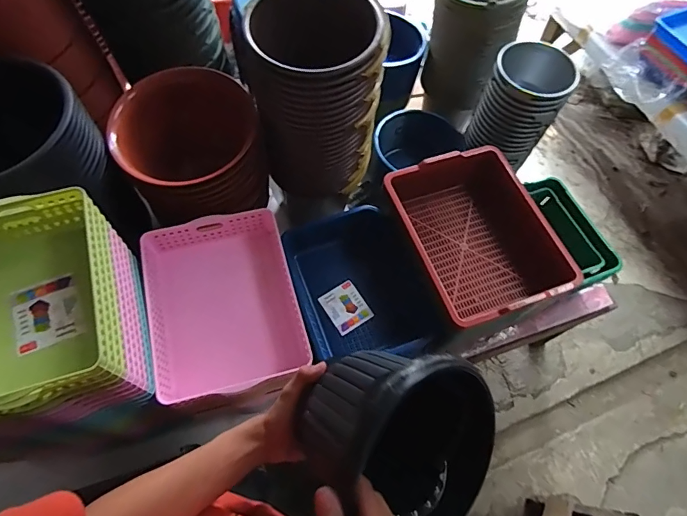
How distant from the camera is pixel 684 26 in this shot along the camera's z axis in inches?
60.74

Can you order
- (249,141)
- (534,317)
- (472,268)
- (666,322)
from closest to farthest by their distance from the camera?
(249,141)
(472,268)
(534,317)
(666,322)

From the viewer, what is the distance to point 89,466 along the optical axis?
0.85 metres

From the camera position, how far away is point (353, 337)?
3.026 feet

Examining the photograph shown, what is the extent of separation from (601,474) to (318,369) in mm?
1388

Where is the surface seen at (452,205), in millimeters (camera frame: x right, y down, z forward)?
(267, -130, 1025)

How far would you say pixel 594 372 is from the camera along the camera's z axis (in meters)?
1.57

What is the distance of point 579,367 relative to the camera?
1581mm

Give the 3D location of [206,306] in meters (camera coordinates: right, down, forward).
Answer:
(-0.293, 0.102, 0.863)

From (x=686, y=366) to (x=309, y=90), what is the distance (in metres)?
1.75

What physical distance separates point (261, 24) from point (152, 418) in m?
0.80

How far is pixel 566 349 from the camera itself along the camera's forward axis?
1.61 m

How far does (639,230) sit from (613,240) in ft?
0.42

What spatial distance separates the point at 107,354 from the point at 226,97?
58.9 cm

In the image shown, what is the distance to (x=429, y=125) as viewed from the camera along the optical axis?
1.20 metres

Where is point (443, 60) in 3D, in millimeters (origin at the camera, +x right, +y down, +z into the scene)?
(296, -589, 1237)

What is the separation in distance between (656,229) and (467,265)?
4.400 ft

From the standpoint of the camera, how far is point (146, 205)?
0.91 metres

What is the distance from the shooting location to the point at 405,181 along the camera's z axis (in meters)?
0.94

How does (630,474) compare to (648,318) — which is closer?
(630,474)

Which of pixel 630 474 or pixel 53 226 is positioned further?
pixel 630 474

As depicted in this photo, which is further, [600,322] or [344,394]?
[600,322]

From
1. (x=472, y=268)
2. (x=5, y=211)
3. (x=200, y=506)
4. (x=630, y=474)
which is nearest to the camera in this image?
(x=200, y=506)
